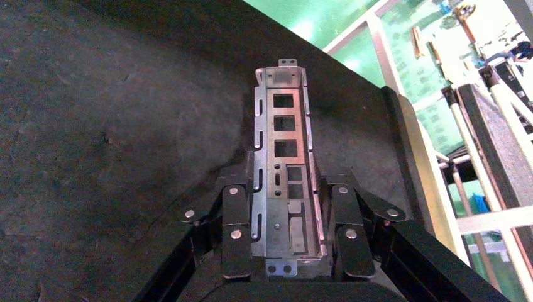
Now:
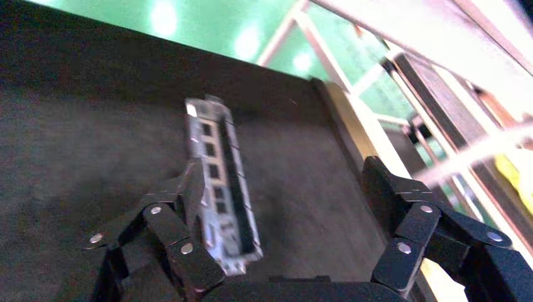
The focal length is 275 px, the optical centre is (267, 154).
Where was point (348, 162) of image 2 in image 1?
[406, 187]
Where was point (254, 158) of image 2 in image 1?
[320, 156]
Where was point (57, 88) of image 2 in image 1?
[149, 29]
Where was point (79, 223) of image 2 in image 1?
[144, 179]
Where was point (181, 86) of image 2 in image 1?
[264, 61]
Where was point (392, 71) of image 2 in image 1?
[453, 101]
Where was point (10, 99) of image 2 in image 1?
[105, 29]
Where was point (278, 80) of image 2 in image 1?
[355, 80]
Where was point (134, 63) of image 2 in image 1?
[225, 24]
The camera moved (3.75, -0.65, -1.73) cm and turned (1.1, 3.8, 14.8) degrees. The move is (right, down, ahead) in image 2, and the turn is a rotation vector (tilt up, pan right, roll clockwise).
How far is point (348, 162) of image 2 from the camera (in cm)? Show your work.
Match in image 1: (406, 187)
Lens distortion: small
Corrected for the turn = (406, 187) rotated by (-1.1, -3.8, -14.8) degrees = (388, 158)
Shift in x = 388 - 348 = 40 px
Pixels from centre = 388 - 267 = 121 px
Depth = (focal length * move right - pixels from centre * move ahead) / shift = (275 * 3.75 - 121 * (-1.73)) / 40 = (1031.25 - (-209.33)) / 40 = 1240.58 / 40 = 31.0 cm
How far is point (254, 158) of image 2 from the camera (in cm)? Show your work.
Match in image 1: (320, 156)
Lens distortion: small
Corrected for the turn = (320, 156) rotated by (-1.1, -3.8, -14.8) degrees = (301, 150)
Shift in x = 301 - 254 = 47 px
Pixels from centre = 301 - 267 = 34 px
Depth = (focal length * move right - pixels from centre * move ahead) / shift = (275 * 3.75 - 34 * (-1.73)) / 47 = (1031.25 - (-58.82)) / 47 = 1090.07 / 47 = 23.2 cm
